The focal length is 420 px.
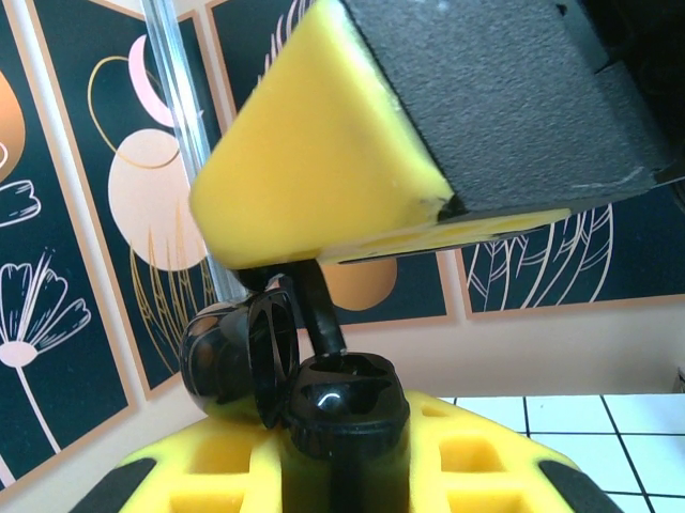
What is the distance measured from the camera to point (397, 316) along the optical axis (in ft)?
2.469

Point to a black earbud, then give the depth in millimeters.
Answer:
[318,310], 77 millimeters

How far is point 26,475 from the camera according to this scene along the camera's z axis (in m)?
0.482

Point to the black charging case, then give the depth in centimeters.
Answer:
[344, 412], 6.8 centimeters

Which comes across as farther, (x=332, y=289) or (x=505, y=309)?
(x=332, y=289)

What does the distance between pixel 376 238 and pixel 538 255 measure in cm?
66.1

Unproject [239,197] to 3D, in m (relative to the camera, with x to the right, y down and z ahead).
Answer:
(-0.016, -0.010, 0.065)

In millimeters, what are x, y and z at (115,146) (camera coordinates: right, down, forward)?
(-355, -176, 661)

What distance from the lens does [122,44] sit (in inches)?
27.66

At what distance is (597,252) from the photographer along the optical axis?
0.619 meters

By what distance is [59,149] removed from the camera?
0.576 m

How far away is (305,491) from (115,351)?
25.37 inches

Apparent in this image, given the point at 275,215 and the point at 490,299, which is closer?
the point at 275,215

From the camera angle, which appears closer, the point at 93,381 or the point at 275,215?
the point at 275,215

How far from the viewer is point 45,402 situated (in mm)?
512

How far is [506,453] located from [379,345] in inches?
28.45

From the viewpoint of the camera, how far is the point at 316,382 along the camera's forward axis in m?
0.073

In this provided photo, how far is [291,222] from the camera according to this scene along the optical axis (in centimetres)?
6.3

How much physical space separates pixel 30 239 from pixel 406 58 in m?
0.614
